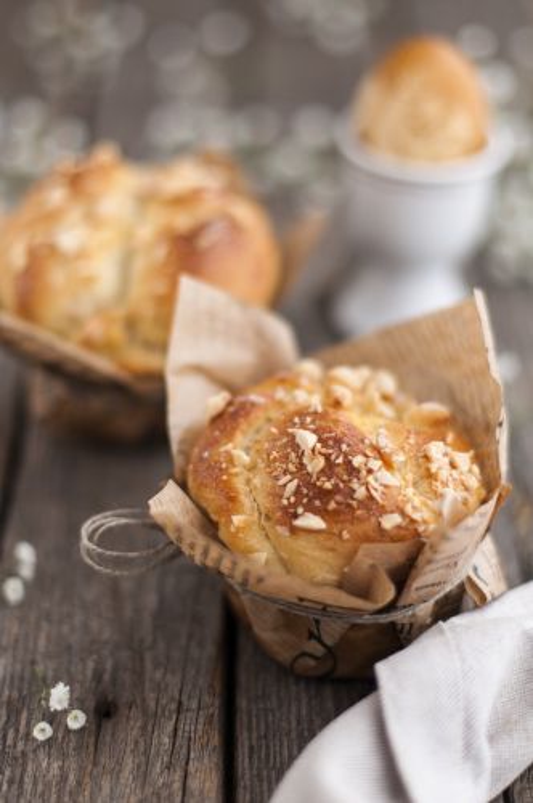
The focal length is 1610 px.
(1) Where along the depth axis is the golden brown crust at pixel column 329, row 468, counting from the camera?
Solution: 40.6cm.
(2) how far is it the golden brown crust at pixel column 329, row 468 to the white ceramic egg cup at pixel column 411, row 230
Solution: 16.4cm.
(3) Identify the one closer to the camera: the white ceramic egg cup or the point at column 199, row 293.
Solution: The point at column 199, row 293.
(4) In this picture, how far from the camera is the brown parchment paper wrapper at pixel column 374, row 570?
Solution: 39.3cm.
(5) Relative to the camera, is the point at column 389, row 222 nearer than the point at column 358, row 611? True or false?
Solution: False.
